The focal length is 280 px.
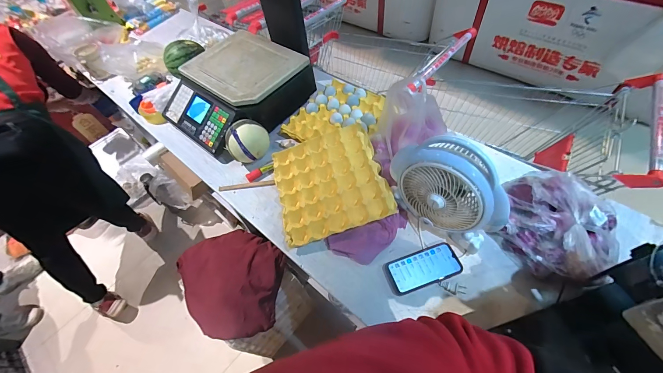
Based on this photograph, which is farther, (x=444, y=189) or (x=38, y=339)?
(x=38, y=339)

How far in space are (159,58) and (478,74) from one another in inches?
82.93

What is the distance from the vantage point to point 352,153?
0.777m

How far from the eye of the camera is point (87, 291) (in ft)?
4.243

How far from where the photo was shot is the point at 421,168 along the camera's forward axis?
612mm

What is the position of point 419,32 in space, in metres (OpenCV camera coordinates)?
(0.668, -1.166, 2.157)

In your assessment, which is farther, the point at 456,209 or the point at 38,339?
the point at 38,339

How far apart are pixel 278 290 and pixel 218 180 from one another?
0.409m

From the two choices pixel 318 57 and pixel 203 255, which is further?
pixel 318 57

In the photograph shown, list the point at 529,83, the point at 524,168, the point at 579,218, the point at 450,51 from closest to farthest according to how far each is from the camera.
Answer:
the point at 579,218, the point at 524,168, the point at 450,51, the point at 529,83

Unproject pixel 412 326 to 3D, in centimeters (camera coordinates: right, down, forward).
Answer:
(7.5, 13.0, 26.4)

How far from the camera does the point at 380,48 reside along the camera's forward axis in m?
2.312

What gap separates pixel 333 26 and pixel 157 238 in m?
1.523

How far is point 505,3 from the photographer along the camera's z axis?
175.8cm

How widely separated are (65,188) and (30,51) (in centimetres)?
49.0

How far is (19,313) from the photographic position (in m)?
1.433

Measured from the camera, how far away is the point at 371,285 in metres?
0.664

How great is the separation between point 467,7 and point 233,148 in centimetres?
197.7

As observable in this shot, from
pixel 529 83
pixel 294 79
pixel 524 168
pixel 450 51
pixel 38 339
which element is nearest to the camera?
pixel 524 168

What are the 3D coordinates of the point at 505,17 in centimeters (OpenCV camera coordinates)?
(110.5, -107.5, 180.9)

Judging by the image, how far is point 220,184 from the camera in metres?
0.867

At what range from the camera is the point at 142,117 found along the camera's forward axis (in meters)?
1.010

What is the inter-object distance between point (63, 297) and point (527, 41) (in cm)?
303.8
